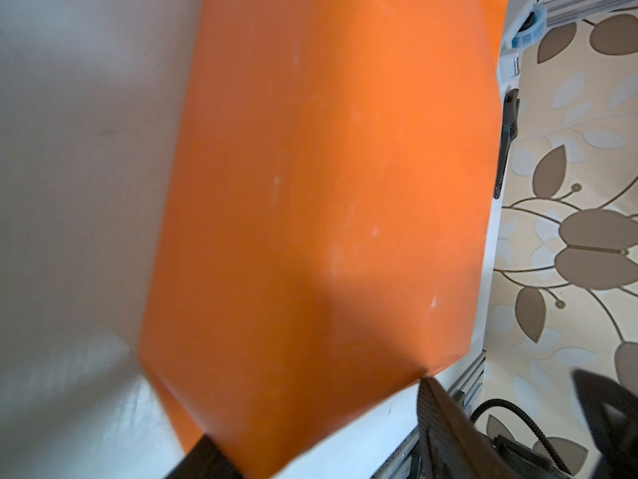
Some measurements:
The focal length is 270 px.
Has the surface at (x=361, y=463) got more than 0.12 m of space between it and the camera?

yes

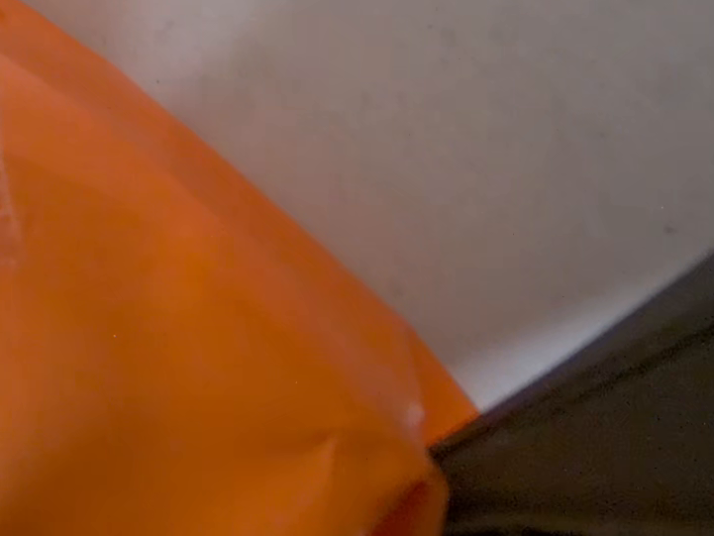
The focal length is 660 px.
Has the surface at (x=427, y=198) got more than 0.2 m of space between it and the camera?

no

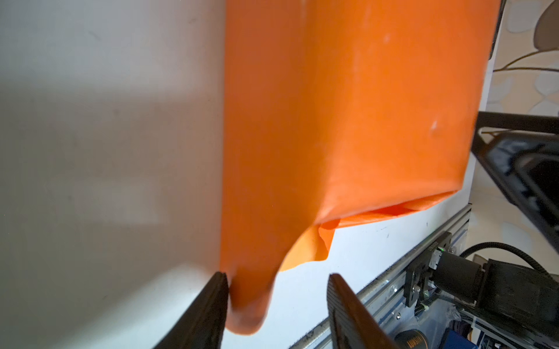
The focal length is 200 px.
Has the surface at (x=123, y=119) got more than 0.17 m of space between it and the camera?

no

